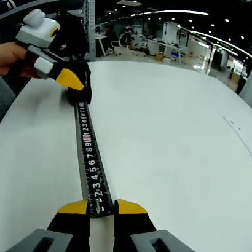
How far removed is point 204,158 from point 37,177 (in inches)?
9.58

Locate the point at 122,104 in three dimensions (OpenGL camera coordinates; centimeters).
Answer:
(-0.8, 4.5, -27.6)

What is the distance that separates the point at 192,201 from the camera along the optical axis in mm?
128

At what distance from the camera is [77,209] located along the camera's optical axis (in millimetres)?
75

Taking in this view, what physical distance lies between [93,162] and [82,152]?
1.9 centimetres

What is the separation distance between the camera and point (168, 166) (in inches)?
6.40

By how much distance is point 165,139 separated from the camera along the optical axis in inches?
7.93

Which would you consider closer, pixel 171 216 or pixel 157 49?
pixel 171 216

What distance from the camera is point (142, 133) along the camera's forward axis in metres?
0.211

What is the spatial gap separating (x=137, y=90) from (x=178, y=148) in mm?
202

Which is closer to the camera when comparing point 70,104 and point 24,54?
point 24,54

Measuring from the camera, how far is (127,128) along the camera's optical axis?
0.218 m

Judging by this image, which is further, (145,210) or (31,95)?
(31,95)

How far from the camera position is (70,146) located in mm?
170

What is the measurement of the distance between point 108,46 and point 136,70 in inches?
171.83

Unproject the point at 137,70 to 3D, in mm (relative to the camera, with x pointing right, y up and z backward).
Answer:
(53, 216, -482)

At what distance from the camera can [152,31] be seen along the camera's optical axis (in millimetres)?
4294

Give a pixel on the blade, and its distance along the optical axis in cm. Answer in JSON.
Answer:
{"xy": [87, 151], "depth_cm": 15.4}
